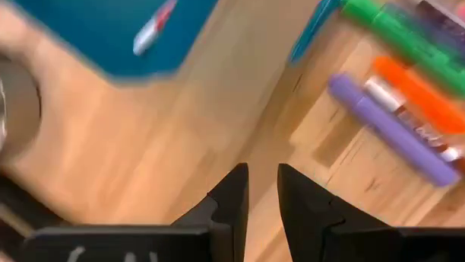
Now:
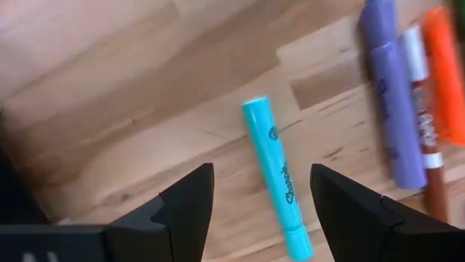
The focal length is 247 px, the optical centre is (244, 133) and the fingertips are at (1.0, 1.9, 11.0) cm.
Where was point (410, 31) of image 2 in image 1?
[368, 81]
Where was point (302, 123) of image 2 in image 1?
[335, 175]
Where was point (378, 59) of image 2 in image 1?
[359, 112]
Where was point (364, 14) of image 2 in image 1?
[331, 87]
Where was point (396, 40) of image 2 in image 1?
[363, 94]
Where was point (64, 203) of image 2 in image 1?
out of view
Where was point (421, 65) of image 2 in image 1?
[392, 97]
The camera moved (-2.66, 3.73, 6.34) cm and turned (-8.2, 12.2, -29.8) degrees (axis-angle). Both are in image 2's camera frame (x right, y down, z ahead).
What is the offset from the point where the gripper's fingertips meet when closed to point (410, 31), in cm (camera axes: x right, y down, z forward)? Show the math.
Match in image 1: (368, 81)
Lens distortion: small
Without the rotation = (368, 81) rotated by (8.2, -12.2, 29.8) degrees = (329, 103)
Parallax in x = 329 − 410 = -81 px
Pixels from centre = 329 − 244 = 85 px
Depth = (focal length × move right − pixels from centre × move ahead) ÷ parallax = (247 × (-2.66) − 85 × 6.34) ÷ (-81) = (-657.02 − 538.9) ÷ (-81) = -1195.92 ÷ (-81) = 14.8 cm
Right of the camera ≈ 10.1 cm
Down from the camera ≈ -6.2 cm
Offset = (right, down, depth) − fingertips = (10.1, -6.2, 14.8) − (1.0, 1.9, 11.0) = (9.1, -8.1, 3.8) cm
If I closed now, would that point be between the fingertips? no
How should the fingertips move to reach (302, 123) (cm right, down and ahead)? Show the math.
Match in image 1: (335, 175)
Lens distortion: small
Without the rotation = (335, 175) rotated by (8.2, -12.2, 29.8) degrees = (258, 164)
Parallax in x = 258 − 302 = -44 px
Pixels from centre = 258 − 244 = 14 px
Depth = (focal length × move right − pixels from centre × move ahead) ÷ parallax = (247 × (-2.66) − 14 × 6.34) ÷ (-44) = (-657.02 − 88.76) ÷ (-44) = -745.78 ÷ (-44) = 16.9 cm
Right of the camera = (x − centre x) × depth ÷ focal length = (302 − 244) × 16.9 ÷ 247 = 4.0 cm
Down from the camera = (y − centre y) × depth ÷ focal length = (123 − 133) × 16.9 ÷ 247 = -0.7 cm
Offset = (right, down, depth) − fingertips = (4.0, -0.7, 16.9) − (1.0, 1.9, 11.0) = (3.0, -2.6, 5.9) cm
If I closed now, would that point be between the fingertips? no
